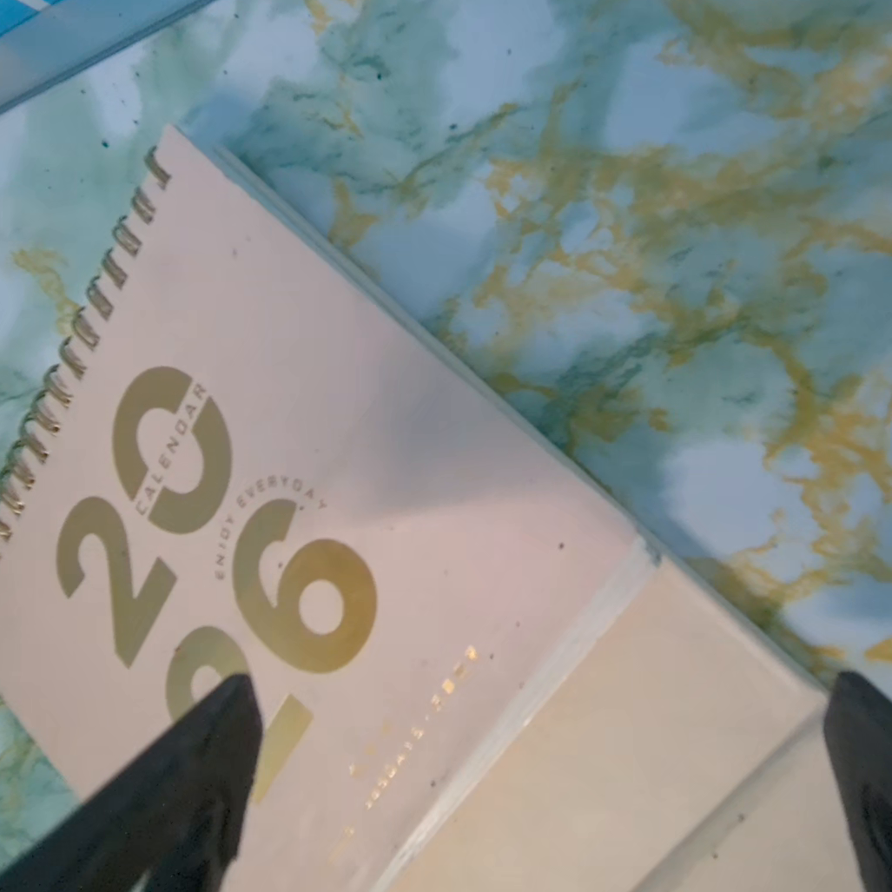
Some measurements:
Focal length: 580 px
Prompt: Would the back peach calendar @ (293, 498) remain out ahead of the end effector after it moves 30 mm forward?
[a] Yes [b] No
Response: a

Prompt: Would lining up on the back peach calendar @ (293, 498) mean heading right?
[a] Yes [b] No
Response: b

